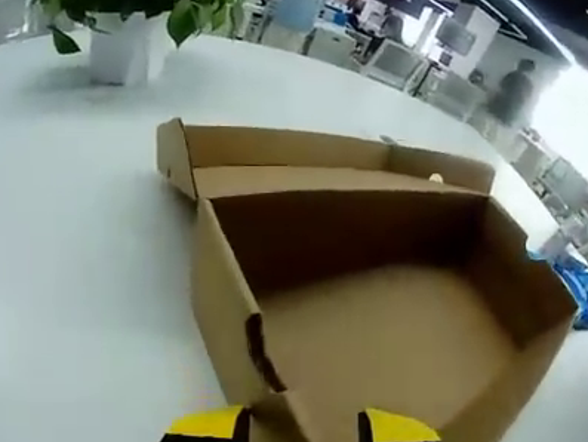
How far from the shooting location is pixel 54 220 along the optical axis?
0.665 feet

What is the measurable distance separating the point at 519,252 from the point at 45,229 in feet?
1.407

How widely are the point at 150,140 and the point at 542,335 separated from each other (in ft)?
1.520

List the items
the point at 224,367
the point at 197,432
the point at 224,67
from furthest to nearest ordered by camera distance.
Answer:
the point at 224,67 > the point at 224,367 > the point at 197,432

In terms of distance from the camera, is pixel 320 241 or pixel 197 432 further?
pixel 320 241

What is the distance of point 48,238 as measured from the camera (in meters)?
0.189

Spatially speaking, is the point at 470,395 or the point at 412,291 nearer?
the point at 470,395

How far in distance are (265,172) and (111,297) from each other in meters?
0.161

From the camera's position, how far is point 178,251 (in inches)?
8.73

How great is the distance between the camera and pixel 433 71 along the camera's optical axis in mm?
2945

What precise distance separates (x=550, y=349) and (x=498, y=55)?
5.803 metres

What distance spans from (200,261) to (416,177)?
303 millimetres

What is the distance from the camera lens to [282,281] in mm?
211

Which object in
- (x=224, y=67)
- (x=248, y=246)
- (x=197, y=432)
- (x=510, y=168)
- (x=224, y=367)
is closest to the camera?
(x=197, y=432)

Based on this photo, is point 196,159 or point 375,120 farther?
point 375,120

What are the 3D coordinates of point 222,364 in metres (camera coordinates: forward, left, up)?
(0.137, 0.035, -0.068)

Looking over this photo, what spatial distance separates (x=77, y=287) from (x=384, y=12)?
3208 millimetres

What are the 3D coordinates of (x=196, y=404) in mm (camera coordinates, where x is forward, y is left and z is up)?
(146, 56, -100)

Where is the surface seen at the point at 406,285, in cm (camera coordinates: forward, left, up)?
(26.0, -10.0, -5.6)

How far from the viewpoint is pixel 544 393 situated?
217mm

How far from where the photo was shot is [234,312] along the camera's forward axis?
11.3 centimetres

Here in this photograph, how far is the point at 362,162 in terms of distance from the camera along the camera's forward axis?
0.375 meters

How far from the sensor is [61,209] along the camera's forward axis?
21.3cm
